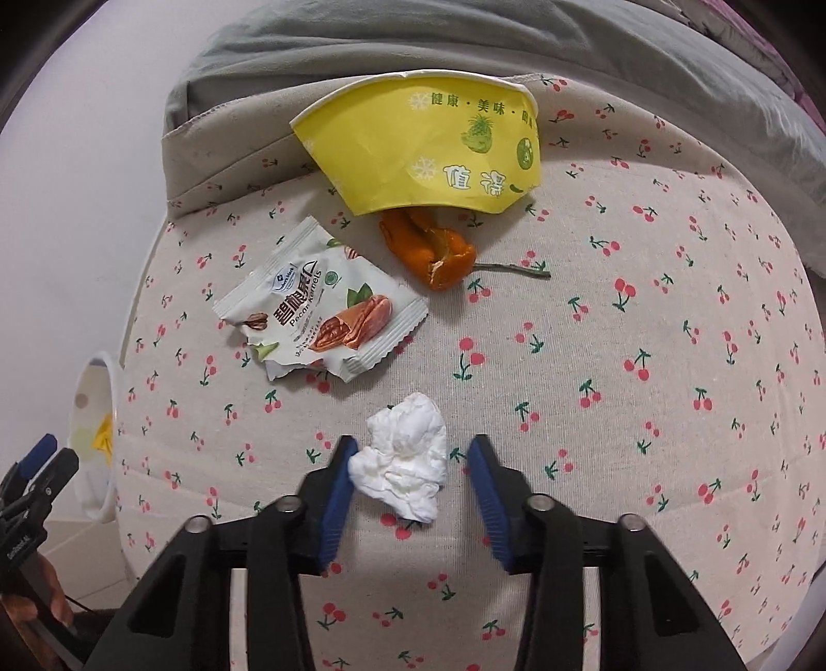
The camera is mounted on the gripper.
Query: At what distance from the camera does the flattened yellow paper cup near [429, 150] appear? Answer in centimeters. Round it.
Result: The camera is 11 cm from the flattened yellow paper cup near [429, 150].
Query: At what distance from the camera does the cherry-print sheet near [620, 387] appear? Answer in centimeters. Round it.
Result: The camera is 12 cm from the cherry-print sheet near [620, 387].
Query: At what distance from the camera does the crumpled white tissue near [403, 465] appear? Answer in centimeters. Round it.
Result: The camera is 11 cm from the crumpled white tissue near [403, 465].
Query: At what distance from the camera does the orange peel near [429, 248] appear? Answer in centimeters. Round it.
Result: The camera is 14 cm from the orange peel near [429, 248].
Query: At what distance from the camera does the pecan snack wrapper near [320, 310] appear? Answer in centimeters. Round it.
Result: The camera is 15 cm from the pecan snack wrapper near [320, 310].
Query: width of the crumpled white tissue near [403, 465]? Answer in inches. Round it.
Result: Best guess: 1 in.
